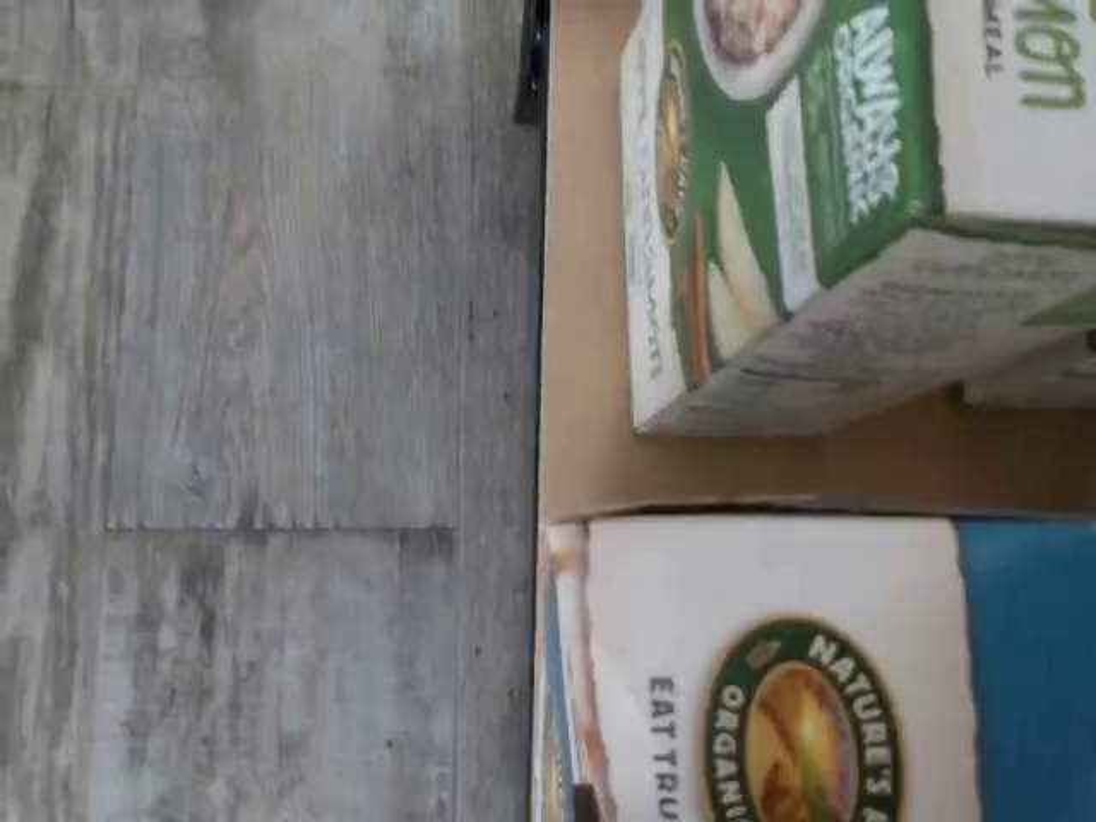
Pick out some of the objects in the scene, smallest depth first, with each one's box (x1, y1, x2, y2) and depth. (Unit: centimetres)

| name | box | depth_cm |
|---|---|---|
| green oatmeal box | [620, 0, 1096, 435] | 16.0 |
| brown cardboard box | [541, 0, 1096, 521] | 34.2 |

